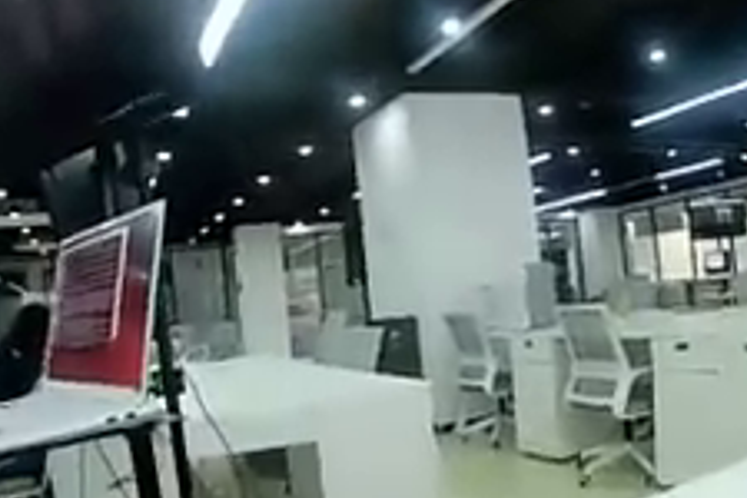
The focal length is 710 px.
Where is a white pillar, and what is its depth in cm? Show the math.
Position in the image: (439, 161)
Opposite edges: (365, 265), (537, 248)
Apparent size = √((537 − 365)² + (265 − 248)²) = 173 px
True size ≈ 122.5 cm
Depth = focal length × true size ÷ apparent size = 710 × 122.5 ÷ 173 = 502.7 cm
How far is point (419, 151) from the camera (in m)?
4.74
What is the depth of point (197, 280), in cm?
514.5
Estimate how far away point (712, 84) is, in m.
4.77
